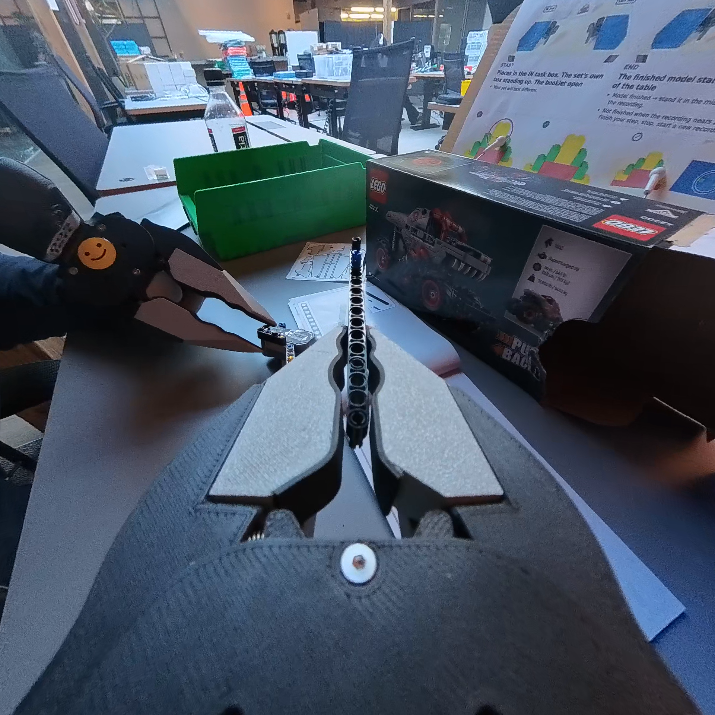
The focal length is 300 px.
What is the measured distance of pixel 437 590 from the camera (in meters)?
0.05

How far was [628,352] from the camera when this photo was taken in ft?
0.82

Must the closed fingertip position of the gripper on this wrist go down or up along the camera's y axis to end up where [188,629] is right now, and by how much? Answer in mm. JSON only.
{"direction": "down", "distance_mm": 53}

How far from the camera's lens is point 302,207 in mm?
463

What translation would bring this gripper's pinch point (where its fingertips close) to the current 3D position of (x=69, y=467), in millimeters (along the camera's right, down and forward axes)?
(-221, 99, 79)

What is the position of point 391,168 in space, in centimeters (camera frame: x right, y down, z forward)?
(3.3, -18.5, 29.3)

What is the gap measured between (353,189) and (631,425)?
0.47 metres

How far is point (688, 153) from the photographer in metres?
0.24

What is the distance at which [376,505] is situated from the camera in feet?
0.68

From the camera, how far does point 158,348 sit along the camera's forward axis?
327 mm

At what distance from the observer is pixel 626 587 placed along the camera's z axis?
17.1 cm

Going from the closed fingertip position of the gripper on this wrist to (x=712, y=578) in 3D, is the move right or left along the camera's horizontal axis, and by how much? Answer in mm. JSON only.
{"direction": "right", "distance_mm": 206}

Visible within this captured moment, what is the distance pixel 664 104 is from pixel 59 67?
4.88m

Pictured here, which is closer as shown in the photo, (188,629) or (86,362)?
(188,629)

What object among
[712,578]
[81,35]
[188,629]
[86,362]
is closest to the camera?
[188,629]

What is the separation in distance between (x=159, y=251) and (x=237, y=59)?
6.61 metres

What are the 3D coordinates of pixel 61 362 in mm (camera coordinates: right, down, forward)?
(-310, 5, 315)

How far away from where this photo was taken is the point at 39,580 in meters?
0.18

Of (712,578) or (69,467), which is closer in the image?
(712,578)

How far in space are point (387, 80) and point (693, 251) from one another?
5.651ft

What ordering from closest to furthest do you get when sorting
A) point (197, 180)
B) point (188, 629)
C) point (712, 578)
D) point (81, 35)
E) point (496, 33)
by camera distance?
1. point (188, 629)
2. point (712, 578)
3. point (496, 33)
4. point (197, 180)
5. point (81, 35)

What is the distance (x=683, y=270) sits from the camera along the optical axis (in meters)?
0.17

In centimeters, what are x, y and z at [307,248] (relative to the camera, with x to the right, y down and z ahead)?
(-8.1, -17.7, 48.7)

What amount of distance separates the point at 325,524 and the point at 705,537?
0.24 meters

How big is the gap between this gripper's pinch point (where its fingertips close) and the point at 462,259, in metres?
0.17

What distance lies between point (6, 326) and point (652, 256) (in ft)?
1.84

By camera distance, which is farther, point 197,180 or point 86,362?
point 197,180
